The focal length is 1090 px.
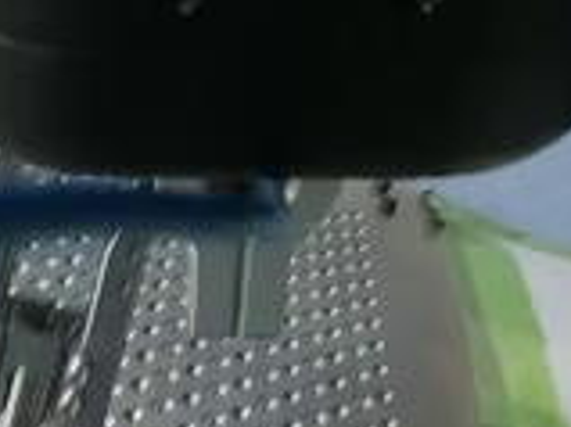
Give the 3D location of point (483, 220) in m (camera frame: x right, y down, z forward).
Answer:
(0.121, 0.005, 0.693)

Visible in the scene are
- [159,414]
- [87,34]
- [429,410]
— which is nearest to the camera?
[87,34]

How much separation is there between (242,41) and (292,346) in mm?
390

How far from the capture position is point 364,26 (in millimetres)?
83

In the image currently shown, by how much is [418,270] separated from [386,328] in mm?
77

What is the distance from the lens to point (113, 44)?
0.265ft

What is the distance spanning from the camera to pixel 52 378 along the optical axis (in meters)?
0.198

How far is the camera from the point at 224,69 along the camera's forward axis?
0.084 m

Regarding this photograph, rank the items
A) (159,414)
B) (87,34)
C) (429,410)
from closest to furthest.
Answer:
(87,34), (159,414), (429,410)

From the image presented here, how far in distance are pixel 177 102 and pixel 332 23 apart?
0.013 m

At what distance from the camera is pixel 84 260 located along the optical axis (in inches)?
18.66

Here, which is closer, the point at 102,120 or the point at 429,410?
the point at 102,120

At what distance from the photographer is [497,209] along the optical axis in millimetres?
717

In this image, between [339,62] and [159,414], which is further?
[159,414]

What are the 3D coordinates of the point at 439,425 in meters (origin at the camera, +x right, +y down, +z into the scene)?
(0.062, 0.085, 0.446)

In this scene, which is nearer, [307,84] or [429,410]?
[307,84]

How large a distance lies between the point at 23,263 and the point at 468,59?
1.280 feet

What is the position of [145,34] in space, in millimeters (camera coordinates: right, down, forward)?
(-10, -13, 81)

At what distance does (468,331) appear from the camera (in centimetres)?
53.0

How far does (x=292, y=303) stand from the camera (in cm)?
49.9

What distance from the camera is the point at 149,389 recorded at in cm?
40.1

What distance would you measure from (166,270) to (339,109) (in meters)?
0.407
